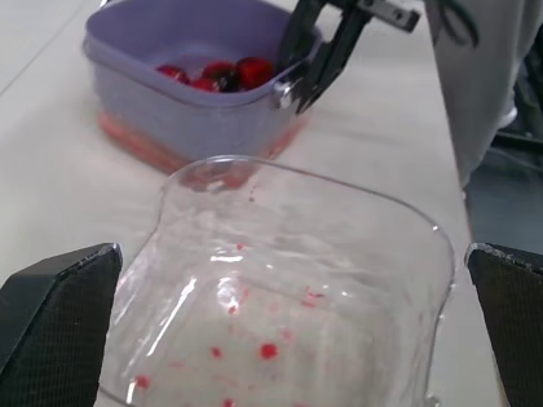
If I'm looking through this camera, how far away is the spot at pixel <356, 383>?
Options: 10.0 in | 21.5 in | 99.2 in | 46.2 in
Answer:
10.0 in
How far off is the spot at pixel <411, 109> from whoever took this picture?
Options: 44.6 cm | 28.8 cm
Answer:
44.6 cm
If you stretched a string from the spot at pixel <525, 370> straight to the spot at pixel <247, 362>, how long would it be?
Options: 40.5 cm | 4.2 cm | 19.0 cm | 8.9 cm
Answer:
19.0 cm
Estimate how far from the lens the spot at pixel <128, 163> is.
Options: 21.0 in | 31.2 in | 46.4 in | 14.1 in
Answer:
14.1 in
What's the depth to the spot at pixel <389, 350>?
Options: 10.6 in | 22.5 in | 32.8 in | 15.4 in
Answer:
10.6 in
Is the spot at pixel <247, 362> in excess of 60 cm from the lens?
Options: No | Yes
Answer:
No
